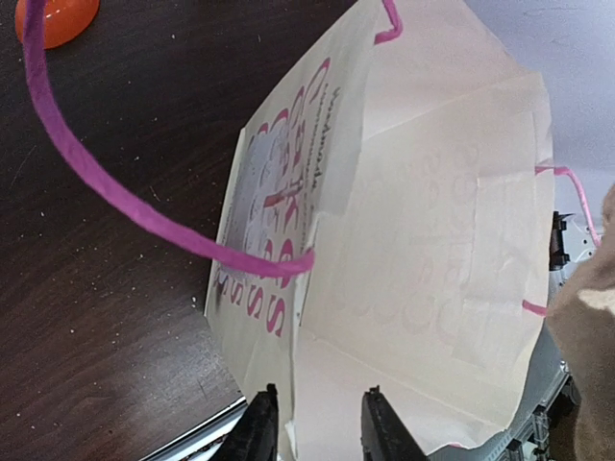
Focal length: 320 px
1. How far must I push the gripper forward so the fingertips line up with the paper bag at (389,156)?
~0.208 m
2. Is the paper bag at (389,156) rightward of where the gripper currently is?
Yep
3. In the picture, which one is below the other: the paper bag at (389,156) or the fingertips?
The fingertips
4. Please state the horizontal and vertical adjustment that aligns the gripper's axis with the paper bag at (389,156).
Right: 0.058 m, up: 0.040 m
